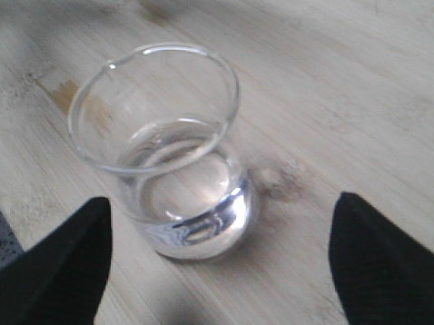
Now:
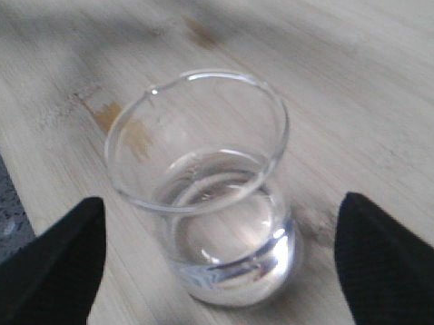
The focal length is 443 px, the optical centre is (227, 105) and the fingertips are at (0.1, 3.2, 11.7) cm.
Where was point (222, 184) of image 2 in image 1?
[182, 151]
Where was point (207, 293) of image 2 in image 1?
[172, 249]
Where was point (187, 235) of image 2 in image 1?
[151, 199]
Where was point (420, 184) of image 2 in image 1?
[361, 140]
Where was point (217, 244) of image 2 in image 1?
[179, 204]
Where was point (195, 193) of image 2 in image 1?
[157, 160]
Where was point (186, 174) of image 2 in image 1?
[148, 145]
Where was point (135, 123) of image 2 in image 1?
[93, 100]
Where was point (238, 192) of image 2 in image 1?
[194, 153]
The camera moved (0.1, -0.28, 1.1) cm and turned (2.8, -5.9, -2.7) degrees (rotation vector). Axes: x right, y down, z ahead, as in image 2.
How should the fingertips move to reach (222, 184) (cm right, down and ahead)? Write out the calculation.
In image 1: (182, 151)
Lens distortion: small
With the camera's turn undone = (182, 151) rotated by (-2.8, 5.9, 2.7) degrees = (225, 172)
Parallax in y = 172 − 184 = -12 px
Pixels from centre = 172 − 105 = 67 px
Depth = (focal length × move down − pixels from centre × move ahead) ÷ parallax = (443 × (-0.28) − 67 × 1.1) ÷ (-12) = (-124.04 − 73.7) ÷ (-12) = -197.74 ÷ (-12) = 16.5 cm
Right of the camera = (x − centre x) × depth ÷ focal length = (222 − 227) × 16.5 ÷ 443 = -0.2 cm
Down from the camera = (y − centre y) × depth ÷ focal length = (184 − 105) × 16.5 ÷ 443 = 2.9 cm
Offset = (right, down, depth) − fingertips = (-0.2, 2.9, 16.5) − (0.1, 3.2, 11.7) = (-0.3, -0.3, 4.8) cm
Between the fingers? no
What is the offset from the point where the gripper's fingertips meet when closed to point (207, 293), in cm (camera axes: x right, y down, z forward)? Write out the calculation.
In image 1: (172, 249)
Lens distortion: small
With the camera's turn undone = (172, 249) rotated by (-2.8, 5.9, 2.7) degrees = (210, 270)
Parallax in y = 270 − 293 = -23 px
Pixels from centre = 270 − 105 = 165 px
Depth = (focal length × move down − pixels from centre × move ahead) ÷ parallax = (443 × (-0.28) − 165 × 1.1) ÷ (-23) = (-124.04 − 181.5) ÷ (-23) = -305.54 ÷ (-23) = 13.3 cm
Right of the camera = (x − centre x) × depth ÷ focal length = (207 − 227) × 13.3 ÷ 443 = -0.6 cm
Down from the camera = (y − centre y) × depth ÷ focal length = (293 − 105) × 13.3 ÷ 443 = 5.6 cm
Offset = (right, down, depth) − fingertips = (-0.6, 5.6, 13.3) − (0.1, 3.2, 11.7) = (-0.7, 2.4, 1.6) cm
Between the fingers? no
